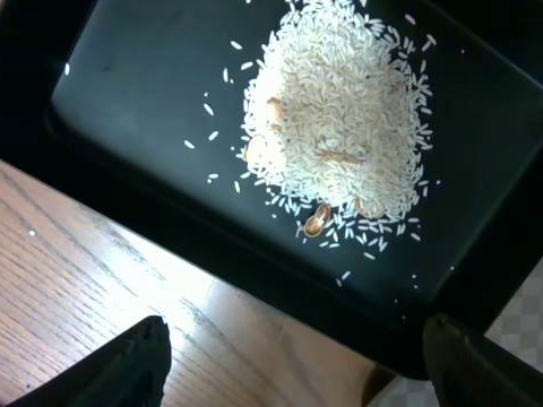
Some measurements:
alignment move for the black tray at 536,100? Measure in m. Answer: Right by 0.139 m / up by 0.034 m
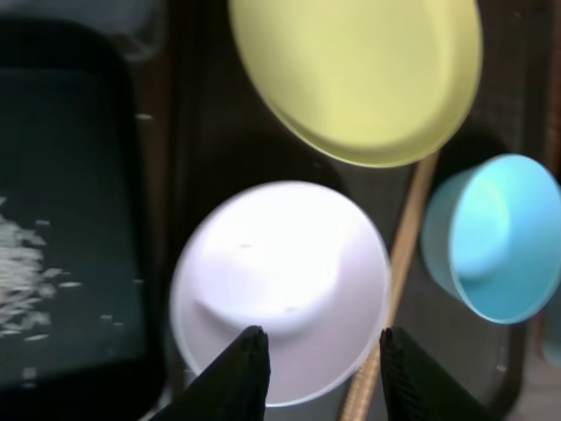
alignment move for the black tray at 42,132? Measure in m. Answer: Left by 0.141 m / up by 0.024 m
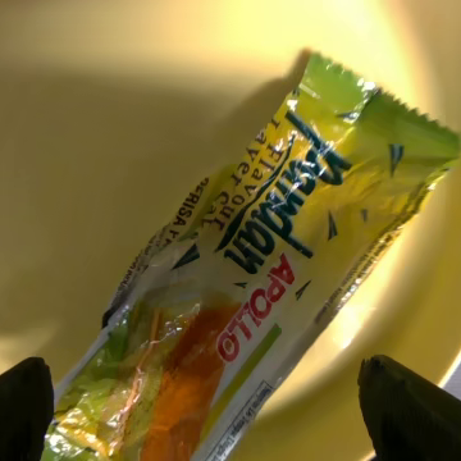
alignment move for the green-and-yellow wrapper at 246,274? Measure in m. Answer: Right by 0.012 m / up by 0.013 m
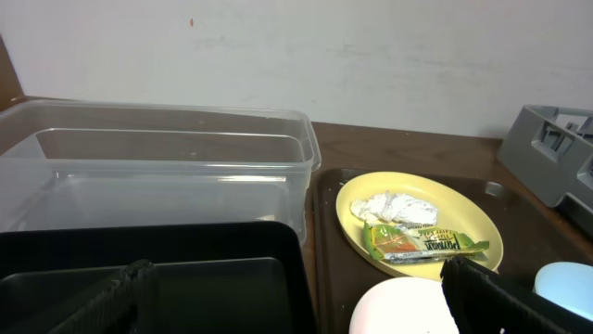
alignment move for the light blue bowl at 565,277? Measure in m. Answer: Right by 0.242 m / down by 0.136 m
